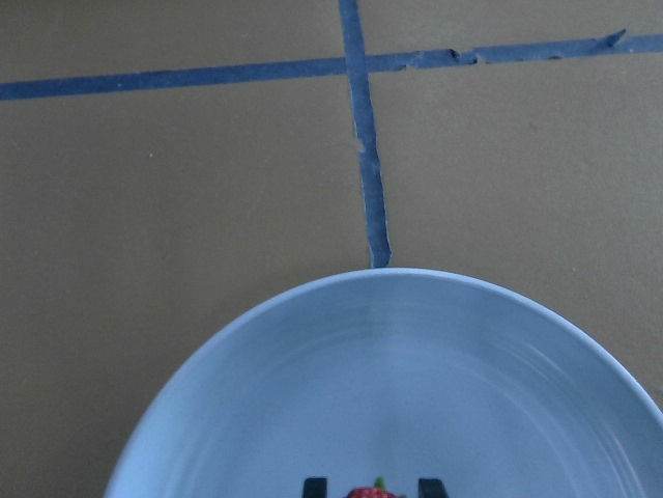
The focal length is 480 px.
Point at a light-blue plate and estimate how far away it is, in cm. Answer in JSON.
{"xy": [404, 376], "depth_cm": 18.9}
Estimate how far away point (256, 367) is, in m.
0.181
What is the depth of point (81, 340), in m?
0.196
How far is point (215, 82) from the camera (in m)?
0.229
